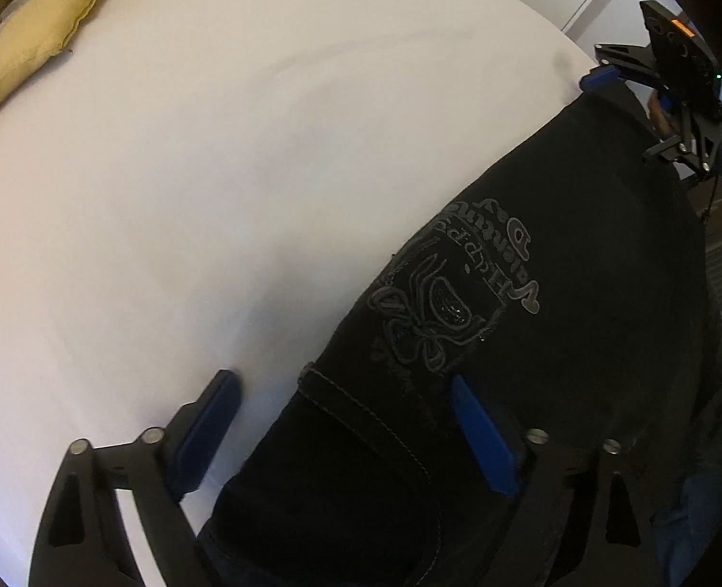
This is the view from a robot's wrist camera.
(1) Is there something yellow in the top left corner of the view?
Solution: Yes, there is.
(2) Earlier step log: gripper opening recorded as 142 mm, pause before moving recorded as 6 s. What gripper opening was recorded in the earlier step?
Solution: The recorded gripper opening was 142 mm.
(3) the spot at x=493, y=329 vs the spot at x=319, y=466, which is further away
Solution: The spot at x=493, y=329.
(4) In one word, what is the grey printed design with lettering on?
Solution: Fabric
(5) I want to know how far the white bed @ x=186, y=187 is from the camera. (Unit: centimeters) A rough figure will do.
Solution: 13 centimetres.
(6) What is the distance between the camera and the grey printed emblem @ x=453, y=302? (Unit: centimeters) A rough figure will do.
Solution: 12 centimetres.
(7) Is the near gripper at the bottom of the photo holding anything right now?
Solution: It doesn't seem to be holding anything, as its jaws are open over the edge of the black cloth.
(8) Say the depth of the spot at x=239, y=391. (Unit: centimeters) A rough figure will do.
Solution: 12 centimetres.
